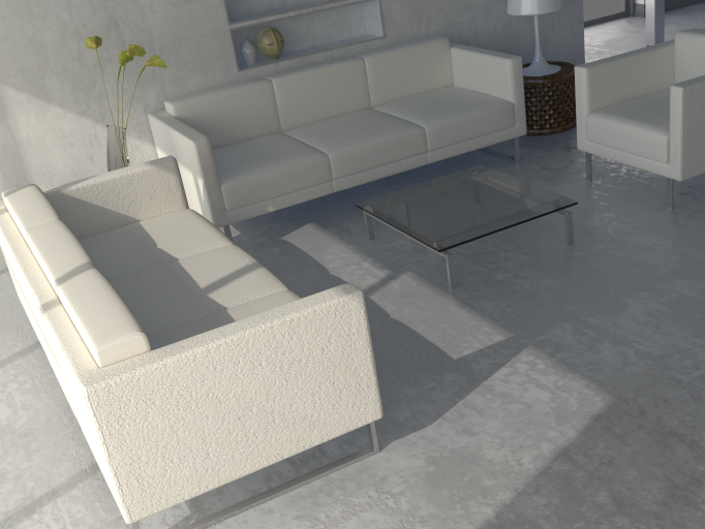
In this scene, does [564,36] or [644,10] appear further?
[644,10]

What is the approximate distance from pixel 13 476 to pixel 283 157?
2.14 m

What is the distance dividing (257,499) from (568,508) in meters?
0.92

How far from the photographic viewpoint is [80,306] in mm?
2638

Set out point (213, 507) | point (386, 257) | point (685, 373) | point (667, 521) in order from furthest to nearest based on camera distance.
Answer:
point (386, 257), point (685, 373), point (213, 507), point (667, 521)

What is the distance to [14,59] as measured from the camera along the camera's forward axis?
15.4ft

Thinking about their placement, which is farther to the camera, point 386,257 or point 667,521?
point 386,257

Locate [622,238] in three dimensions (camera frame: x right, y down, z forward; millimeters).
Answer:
(1219, -120, 4082)

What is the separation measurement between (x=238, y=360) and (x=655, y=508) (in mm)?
1211

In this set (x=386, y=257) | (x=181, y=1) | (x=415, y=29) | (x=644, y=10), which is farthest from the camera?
(x=644, y=10)

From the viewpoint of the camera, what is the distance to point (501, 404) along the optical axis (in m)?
3.02

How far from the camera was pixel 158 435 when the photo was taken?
8.05ft

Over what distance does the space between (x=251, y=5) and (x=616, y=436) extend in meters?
3.54

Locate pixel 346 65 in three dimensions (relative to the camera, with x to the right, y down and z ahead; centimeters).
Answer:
(-3, -111, 521)

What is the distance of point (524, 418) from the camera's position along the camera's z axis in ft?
9.59

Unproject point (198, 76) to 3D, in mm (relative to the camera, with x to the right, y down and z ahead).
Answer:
(-829, -1015, 5108)

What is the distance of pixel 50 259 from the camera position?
3.02 m

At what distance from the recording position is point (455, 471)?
273 cm

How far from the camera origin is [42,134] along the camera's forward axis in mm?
4840

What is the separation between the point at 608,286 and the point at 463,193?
95 cm

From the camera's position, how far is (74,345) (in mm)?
2556

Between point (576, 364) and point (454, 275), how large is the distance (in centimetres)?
83

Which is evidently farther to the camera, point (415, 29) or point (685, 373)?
point (415, 29)
